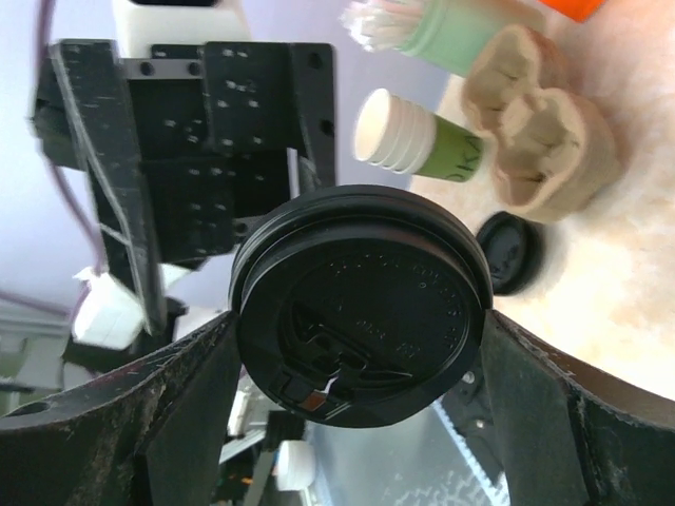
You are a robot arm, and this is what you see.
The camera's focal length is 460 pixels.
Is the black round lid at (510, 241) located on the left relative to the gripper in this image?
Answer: No
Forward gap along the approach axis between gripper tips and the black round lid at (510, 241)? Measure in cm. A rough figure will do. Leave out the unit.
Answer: 25
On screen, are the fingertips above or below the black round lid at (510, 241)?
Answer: Below
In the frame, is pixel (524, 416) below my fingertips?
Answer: Yes
